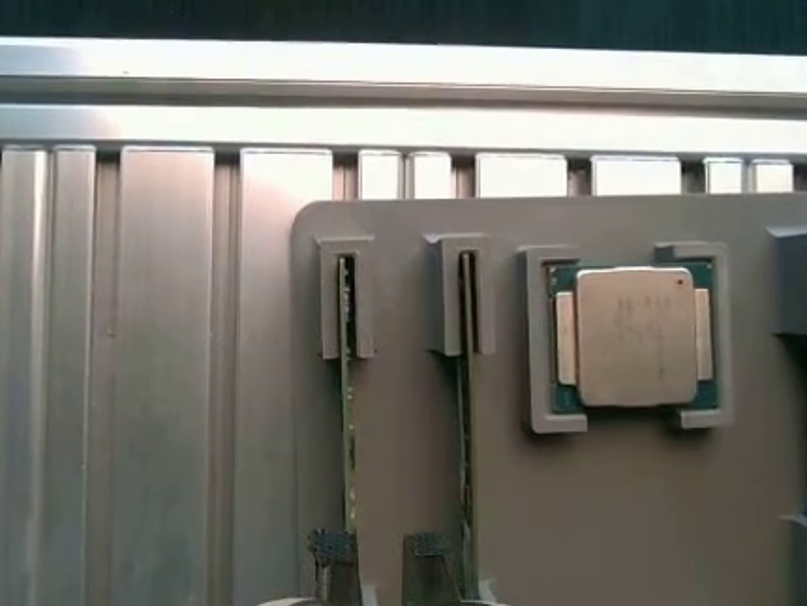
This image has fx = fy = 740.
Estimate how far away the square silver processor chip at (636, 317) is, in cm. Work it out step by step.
True size ≈ 4.2 cm
Opposite edges: (636, 269), (636, 406)
Apparent size = 406 − 269 = 137 px
Distance from the camera = focal length × true size ÷ apparent size = 740 × 4.2 ÷ 137 = 22.7 cm
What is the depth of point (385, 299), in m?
0.241
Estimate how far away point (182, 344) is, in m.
0.245
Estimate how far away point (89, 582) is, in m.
0.240
